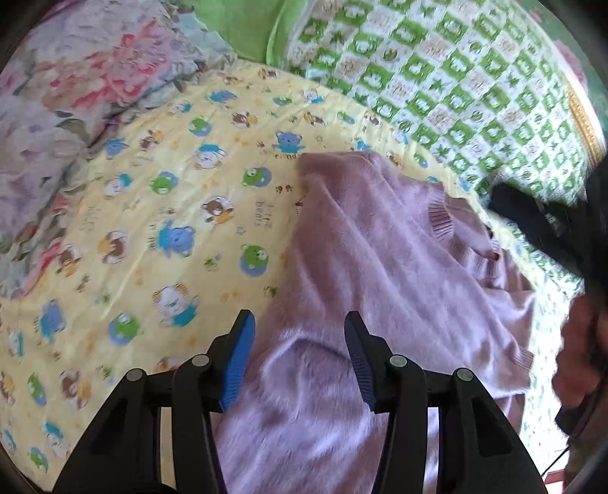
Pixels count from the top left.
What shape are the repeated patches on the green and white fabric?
square, like a checkerboard
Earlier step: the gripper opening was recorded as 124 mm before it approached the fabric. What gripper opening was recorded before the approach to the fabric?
124 mm
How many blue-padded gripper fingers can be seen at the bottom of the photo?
two
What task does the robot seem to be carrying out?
folding a garment
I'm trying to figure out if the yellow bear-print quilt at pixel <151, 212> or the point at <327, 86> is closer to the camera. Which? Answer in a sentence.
It looks like the yellow bear-print quilt at pixel <151, 212> is nearer.
